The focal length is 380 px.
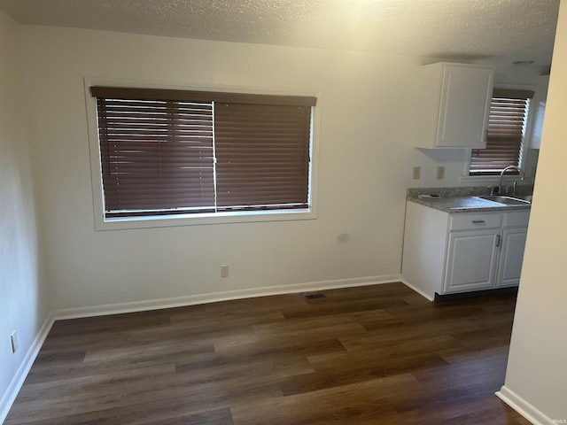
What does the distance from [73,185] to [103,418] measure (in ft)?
5.59

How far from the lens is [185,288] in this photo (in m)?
3.34

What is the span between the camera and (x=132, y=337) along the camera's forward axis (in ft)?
9.28

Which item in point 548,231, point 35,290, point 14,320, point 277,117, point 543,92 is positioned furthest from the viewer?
point 543,92

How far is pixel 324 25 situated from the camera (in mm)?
2564

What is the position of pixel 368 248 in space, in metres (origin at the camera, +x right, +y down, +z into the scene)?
(0.84, 0.36, 3.80)

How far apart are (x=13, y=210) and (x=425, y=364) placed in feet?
9.19

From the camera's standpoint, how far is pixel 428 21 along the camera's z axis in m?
2.46

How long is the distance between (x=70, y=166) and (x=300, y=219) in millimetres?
1924

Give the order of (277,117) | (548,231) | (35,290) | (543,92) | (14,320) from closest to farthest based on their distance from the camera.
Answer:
1. (548,231)
2. (14,320)
3. (35,290)
4. (277,117)
5. (543,92)

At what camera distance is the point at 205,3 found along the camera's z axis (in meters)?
2.18

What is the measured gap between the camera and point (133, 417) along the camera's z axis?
6.71 feet

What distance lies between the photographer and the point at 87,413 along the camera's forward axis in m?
2.06

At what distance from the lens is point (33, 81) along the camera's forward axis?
2.71 metres

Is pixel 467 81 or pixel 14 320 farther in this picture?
pixel 467 81

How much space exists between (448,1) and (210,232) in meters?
2.37

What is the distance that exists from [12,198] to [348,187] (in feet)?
8.52

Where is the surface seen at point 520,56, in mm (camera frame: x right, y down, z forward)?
(2119, -1398, 3412)

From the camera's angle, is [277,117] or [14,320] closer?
[14,320]

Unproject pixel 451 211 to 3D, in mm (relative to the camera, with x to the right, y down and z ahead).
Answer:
(1428, -11, 3246)

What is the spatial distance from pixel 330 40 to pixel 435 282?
7.49ft

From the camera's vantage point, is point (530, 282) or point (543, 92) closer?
point (530, 282)

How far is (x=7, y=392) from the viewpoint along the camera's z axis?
210cm
